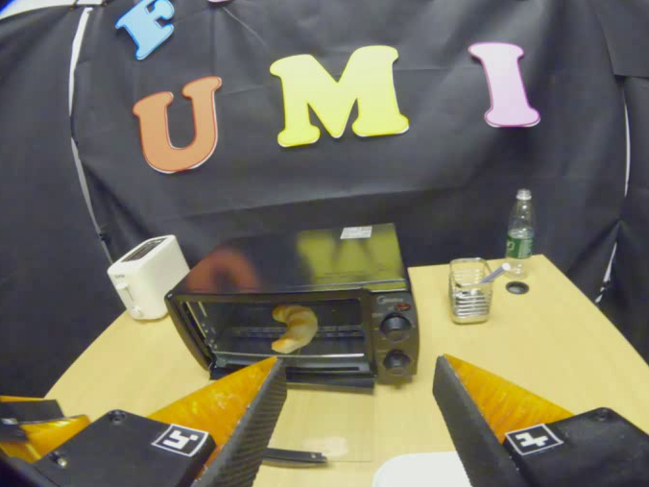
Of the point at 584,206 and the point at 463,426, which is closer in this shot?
the point at 463,426

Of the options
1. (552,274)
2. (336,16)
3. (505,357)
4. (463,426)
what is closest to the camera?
(463,426)

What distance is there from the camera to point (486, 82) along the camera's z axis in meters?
0.644

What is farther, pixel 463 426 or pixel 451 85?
pixel 451 85

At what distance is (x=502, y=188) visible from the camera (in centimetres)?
74.1

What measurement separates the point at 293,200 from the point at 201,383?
1.908 feet

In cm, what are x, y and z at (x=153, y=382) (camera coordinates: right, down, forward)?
(-31.4, 27.7, 43.6)

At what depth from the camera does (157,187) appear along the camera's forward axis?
81.4 centimetres

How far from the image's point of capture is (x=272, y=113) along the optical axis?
76.5cm

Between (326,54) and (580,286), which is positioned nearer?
(326,54)

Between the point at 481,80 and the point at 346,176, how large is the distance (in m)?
0.492

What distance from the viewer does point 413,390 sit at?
0.379 meters

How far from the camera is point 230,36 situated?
0.672 m

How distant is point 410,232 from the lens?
0.826 meters

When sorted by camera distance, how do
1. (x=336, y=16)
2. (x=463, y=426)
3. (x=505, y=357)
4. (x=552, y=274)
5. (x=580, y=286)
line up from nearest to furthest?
(x=463, y=426), (x=505, y=357), (x=552, y=274), (x=336, y=16), (x=580, y=286)

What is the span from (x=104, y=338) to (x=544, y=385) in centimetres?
88.7

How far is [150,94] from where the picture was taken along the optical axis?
692 mm

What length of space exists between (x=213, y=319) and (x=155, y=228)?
534mm

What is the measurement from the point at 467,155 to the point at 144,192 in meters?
0.924

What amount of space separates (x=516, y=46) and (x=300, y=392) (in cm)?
107.5

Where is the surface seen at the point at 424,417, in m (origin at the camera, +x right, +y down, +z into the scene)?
(0.124, 0.259, 0.328)

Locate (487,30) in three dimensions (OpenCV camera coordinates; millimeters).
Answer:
(442, -704, 585)

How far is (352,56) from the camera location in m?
0.690
